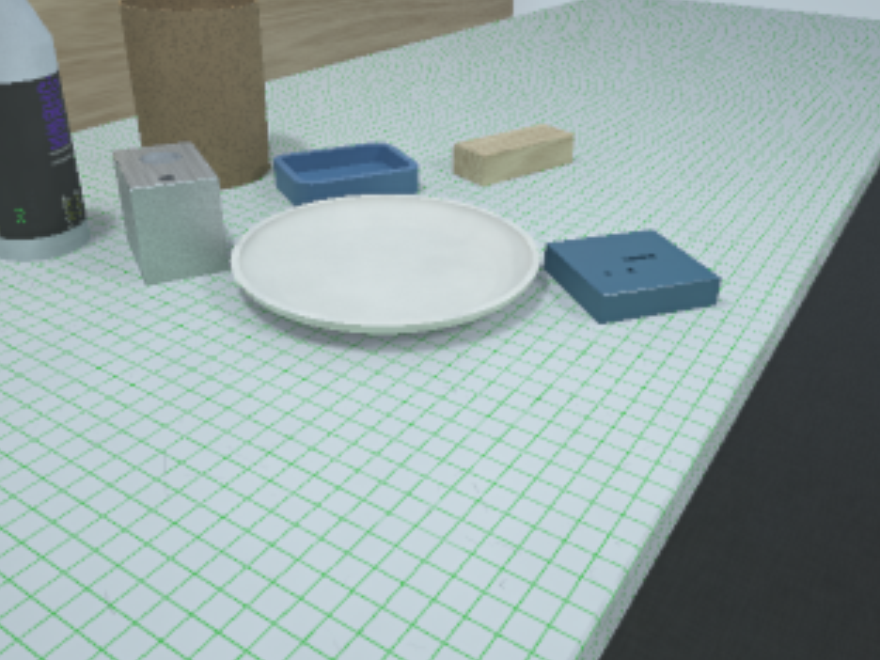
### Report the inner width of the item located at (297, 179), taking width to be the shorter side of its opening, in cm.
6.2 centimeters.

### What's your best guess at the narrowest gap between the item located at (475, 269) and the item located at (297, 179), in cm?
2.0 centimeters.

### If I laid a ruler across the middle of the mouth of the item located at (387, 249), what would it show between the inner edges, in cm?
17.8 centimeters.

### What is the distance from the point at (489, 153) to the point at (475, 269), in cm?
15.9 centimeters.

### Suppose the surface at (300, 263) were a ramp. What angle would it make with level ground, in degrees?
1 degree.

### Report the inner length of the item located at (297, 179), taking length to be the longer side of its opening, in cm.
8.7 centimeters.

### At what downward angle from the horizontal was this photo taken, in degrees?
30 degrees.

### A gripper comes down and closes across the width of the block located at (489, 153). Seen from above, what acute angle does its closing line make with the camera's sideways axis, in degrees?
51 degrees.

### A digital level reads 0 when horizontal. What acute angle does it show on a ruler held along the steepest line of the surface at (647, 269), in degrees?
1 degree.

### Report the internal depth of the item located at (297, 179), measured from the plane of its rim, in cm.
1.5 centimeters.

